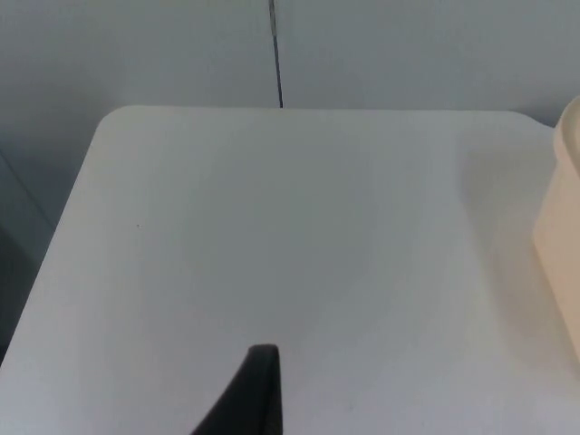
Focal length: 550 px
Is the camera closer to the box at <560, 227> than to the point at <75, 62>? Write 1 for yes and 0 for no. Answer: 1
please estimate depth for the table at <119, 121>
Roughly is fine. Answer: 664 mm
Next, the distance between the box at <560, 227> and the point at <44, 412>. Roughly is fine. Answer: 440 mm
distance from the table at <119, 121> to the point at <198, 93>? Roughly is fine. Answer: 100 mm
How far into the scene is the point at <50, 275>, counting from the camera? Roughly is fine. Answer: 529 mm
